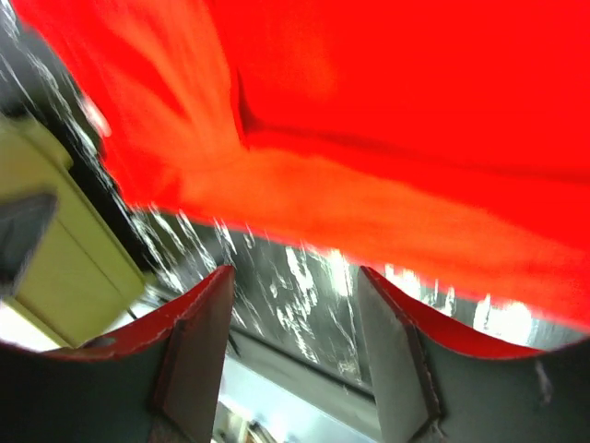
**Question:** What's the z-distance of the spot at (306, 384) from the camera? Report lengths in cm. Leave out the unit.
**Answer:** 55.1

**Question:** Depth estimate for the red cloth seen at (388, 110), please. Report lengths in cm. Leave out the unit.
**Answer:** 19.2

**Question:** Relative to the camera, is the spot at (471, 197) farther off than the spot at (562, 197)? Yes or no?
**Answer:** yes

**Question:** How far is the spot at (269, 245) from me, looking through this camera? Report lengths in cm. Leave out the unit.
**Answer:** 35.5

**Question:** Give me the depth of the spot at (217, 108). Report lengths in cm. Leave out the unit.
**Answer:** 26.2

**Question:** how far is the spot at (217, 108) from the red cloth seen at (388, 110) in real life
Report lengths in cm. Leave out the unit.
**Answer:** 13.0

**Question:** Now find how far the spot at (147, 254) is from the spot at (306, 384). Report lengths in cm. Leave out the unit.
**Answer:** 32.9

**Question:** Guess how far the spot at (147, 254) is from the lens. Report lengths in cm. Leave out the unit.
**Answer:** 59.1

